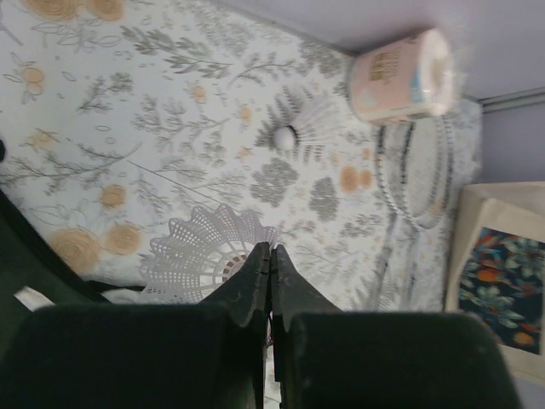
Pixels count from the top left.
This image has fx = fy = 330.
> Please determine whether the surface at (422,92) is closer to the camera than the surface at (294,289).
no
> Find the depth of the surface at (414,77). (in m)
0.403 meters
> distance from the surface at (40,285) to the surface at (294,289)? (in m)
0.224 meters
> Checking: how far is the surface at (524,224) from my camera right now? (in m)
0.632 meters
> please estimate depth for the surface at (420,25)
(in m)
0.422 meters
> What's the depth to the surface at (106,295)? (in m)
0.279 meters
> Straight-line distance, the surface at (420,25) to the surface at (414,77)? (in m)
0.079 meters
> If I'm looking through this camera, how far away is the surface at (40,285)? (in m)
0.233 meters
